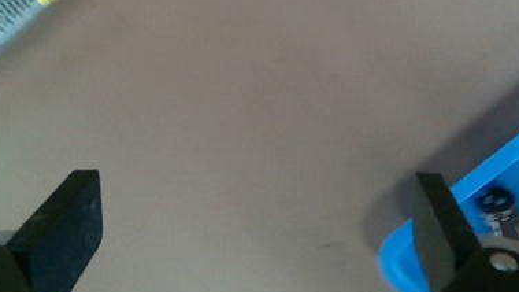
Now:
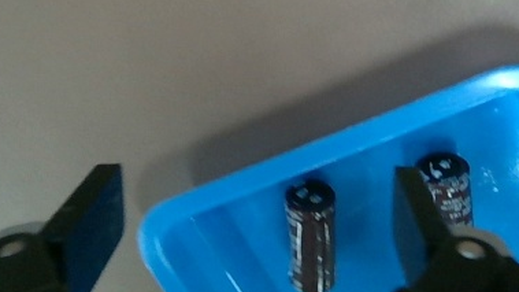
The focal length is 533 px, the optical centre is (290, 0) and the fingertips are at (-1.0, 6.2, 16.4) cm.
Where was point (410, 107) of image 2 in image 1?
out of view
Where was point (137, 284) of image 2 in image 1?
out of view
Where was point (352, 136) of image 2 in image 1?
[512, 148]
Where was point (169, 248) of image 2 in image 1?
[408, 270]
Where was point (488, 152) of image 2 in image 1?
out of view
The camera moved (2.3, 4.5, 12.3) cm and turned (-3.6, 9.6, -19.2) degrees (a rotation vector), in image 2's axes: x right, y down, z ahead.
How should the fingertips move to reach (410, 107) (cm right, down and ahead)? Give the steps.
Same point in image 1: out of view, so can't triangulate
Estimated depth ≈ 26.7 cm
Right of the camera = (x - centre x) × depth / focal length = (410 - 290) × 26.7 / 533 = 6.0 cm
Down from the camera = (y - centre y) × depth / focal length = (107 - 0) × 26.7 / 533 = 5.4 cm
Offset = (right, down, depth) - fingertips = (6.0, 5.4, 26.7) - (-1.0, 6.2, 16.4) = (7.0, -0.8, 10.3) cm
Between the fingers? no
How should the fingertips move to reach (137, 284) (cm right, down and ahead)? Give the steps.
Same point in image 1: out of view, so can't triangulate
Estimated depth ≈ 36.2 cm
Right of the camera ≈ -10.5 cm
Down from the camera ≈ 19.5 cm
Offset = (right, down, depth) - fingertips = (-10.5, 19.5, 36.2) - (-1.0, 6.2, 16.4) = (-9.5, 13.3, 19.8) cm
Between the fingers? no
